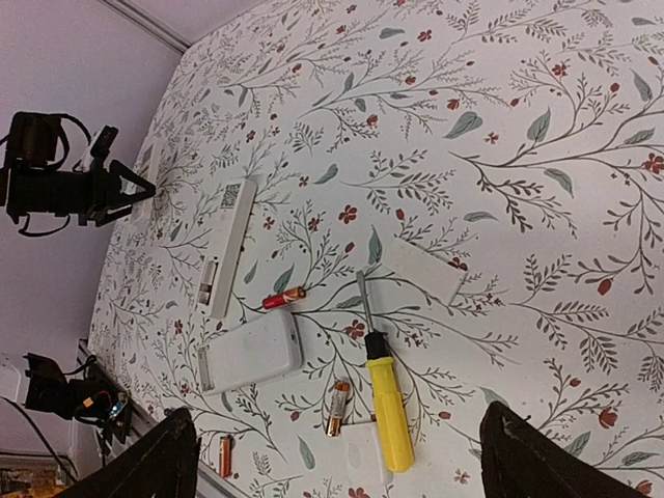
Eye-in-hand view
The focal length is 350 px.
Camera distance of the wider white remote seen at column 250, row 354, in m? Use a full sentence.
The z-distance from the camera to the wider white remote seen at column 250, row 354 is 0.292 m.

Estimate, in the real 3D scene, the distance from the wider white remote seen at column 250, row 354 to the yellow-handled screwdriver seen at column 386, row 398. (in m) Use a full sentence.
Measured point to point, the wider white remote seen at column 250, row 354 and the yellow-handled screwdriver seen at column 386, row 398 are 0.130 m apart.

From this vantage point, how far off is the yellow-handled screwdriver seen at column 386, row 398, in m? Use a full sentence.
The distance between the lens and the yellow-handled screwdriver seen at column 386, row 398 is 0.217 m.

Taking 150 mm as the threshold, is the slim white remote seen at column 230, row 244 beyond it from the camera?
Yes.

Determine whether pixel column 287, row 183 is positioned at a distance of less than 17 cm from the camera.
No.

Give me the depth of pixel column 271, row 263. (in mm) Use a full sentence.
In camera coordinates, pixel column 271, row 263 has a depth of 332 mm.

